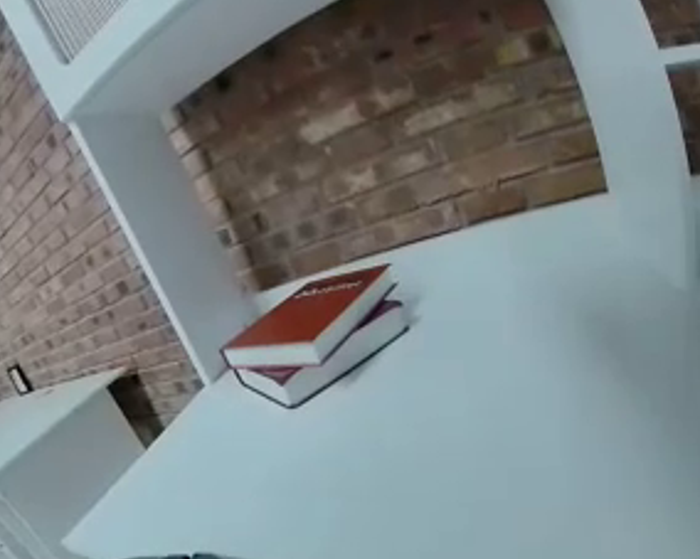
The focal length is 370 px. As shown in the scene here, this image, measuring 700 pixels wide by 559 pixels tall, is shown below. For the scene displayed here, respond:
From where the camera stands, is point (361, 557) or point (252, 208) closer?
point (361, 557)

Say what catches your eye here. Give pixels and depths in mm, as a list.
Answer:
- red book (316, 331): 449 mm

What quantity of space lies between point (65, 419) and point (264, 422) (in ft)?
2.413

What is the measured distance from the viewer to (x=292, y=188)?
775 millimetres

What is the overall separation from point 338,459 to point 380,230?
51.4 cm

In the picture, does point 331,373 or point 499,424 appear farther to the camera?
point 331,373

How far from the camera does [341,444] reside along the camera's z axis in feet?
1.175

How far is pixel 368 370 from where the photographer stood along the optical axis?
486 mm

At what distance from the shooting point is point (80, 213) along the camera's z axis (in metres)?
0.873

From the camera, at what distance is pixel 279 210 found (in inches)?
31.25

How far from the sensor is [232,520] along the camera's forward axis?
28.0 cm

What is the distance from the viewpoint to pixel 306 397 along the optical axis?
0.454 m

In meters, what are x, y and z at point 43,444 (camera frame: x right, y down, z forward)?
(-0.753, 0.400, 0.649)

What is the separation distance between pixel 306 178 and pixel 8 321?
4.478 feet

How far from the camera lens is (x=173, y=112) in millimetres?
749

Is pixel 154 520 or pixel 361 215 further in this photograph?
pixel 361 215

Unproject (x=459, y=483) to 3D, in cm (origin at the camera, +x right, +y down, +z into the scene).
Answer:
(9.5, 15.0, 27.6)

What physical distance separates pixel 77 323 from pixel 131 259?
390 millimetres
